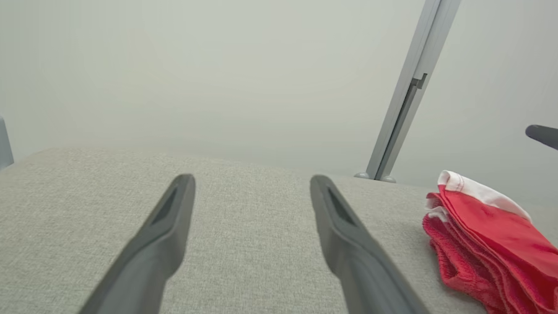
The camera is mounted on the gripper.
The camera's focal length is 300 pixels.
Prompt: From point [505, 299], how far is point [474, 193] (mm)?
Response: 105 mm

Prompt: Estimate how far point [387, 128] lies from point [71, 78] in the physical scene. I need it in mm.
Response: 768 mm

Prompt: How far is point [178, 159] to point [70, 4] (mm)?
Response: 487 mm

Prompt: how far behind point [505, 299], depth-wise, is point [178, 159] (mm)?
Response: 202 mm

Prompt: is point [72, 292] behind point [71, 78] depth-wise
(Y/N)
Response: N

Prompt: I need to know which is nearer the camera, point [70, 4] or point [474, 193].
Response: Point [474, 193]

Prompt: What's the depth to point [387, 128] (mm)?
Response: 748 mm

